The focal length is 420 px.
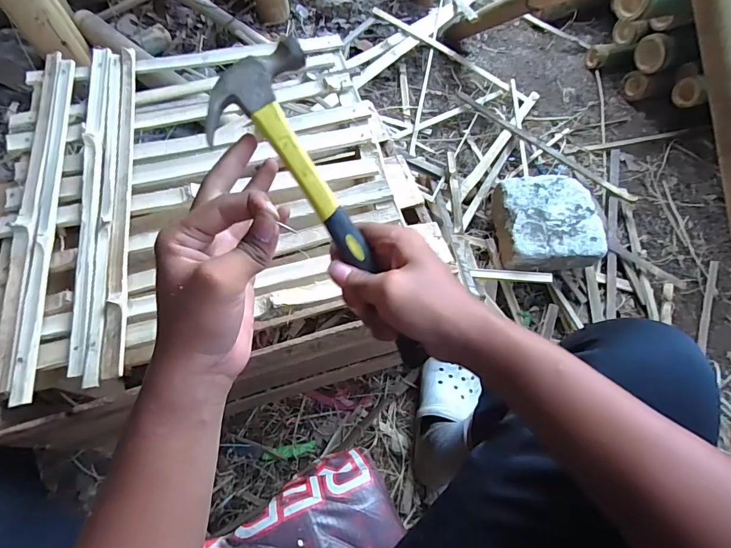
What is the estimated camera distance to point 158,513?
269 millimetres

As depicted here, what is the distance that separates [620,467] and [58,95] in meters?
0.80

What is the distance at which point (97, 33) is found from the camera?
40.06 inches

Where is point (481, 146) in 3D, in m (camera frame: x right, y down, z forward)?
(0.303, -0.336, 1.092)

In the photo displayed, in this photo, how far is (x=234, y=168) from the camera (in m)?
0.31

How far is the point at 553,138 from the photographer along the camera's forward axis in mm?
1101

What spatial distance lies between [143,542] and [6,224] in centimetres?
44.6

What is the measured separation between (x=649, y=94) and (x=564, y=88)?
211 mm

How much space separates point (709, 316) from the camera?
0.93 metres

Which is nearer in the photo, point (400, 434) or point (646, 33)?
point (400, 434)

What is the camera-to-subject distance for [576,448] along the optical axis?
0.962 ft

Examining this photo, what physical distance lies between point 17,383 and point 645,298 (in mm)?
1104

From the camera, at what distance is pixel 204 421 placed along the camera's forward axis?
10.71 inches

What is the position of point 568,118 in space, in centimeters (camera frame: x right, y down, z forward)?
(55.3, -42.6, 114.4)

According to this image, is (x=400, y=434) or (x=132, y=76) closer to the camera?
(x=132, y=76)

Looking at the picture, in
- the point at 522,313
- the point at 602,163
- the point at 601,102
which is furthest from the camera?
the point at 601,102

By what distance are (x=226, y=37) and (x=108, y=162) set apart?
0.79m

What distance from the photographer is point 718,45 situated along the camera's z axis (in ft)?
1.72

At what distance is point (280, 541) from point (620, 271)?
0.87 metres

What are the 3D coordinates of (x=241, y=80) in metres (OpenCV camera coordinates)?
(-0.089, -0.139, 0.291)

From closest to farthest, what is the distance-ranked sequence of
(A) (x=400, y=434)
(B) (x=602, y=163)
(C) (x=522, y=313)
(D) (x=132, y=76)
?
(D) (x=132, y=76), (A) (x=400, y=434), (C) (x=522, y=313), (B) (x=602, y=163)

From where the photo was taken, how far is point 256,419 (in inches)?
31.07
